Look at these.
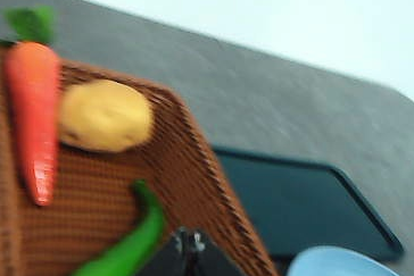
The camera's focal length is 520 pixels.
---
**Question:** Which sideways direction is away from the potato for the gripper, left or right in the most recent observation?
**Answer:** Right

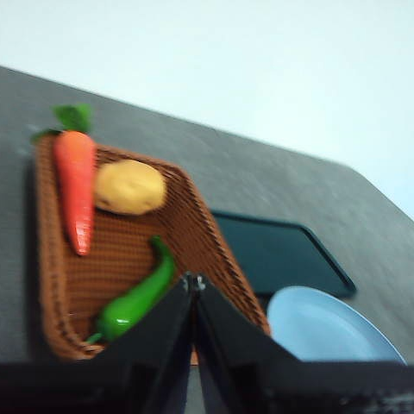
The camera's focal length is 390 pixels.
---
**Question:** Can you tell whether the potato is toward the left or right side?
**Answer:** Left

